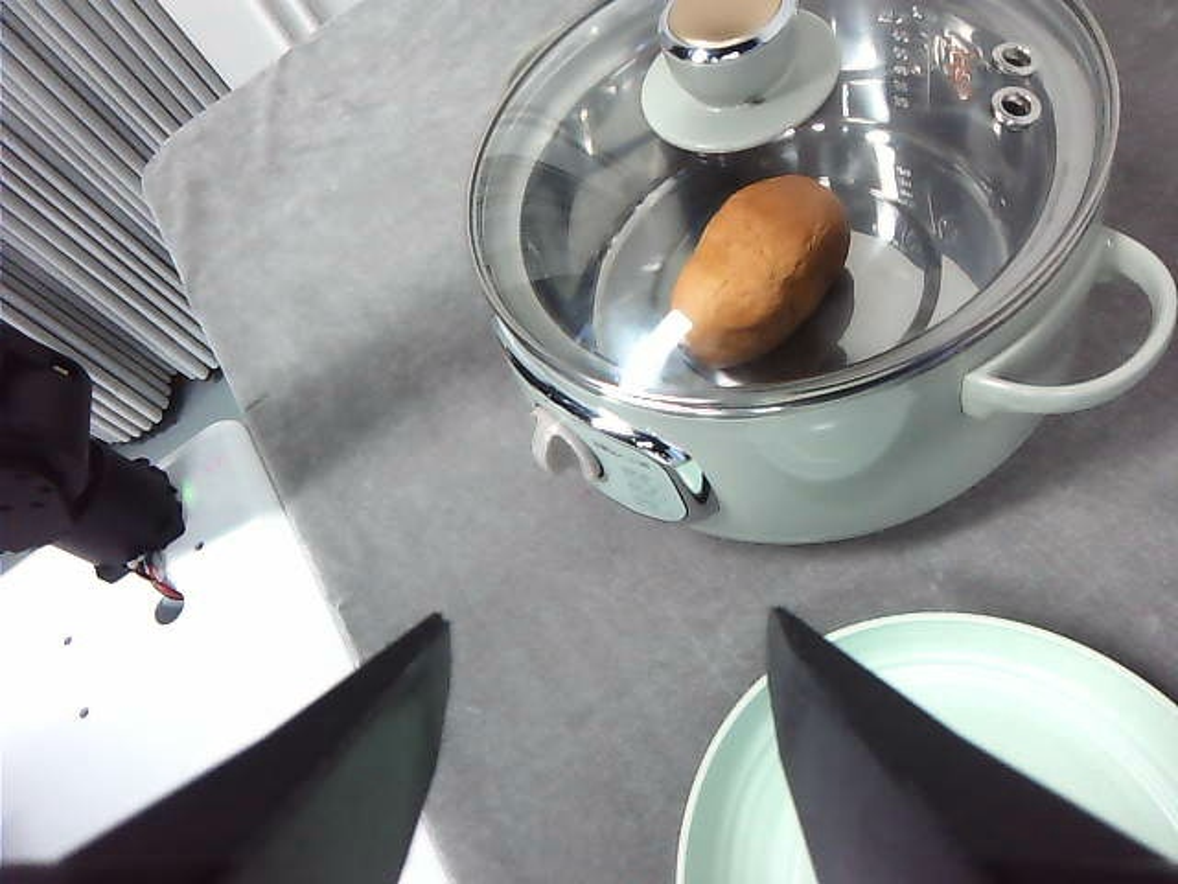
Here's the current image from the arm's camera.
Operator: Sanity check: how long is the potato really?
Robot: 8.9cm.
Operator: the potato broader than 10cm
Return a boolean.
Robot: False
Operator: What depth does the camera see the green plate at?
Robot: 31.5cm.
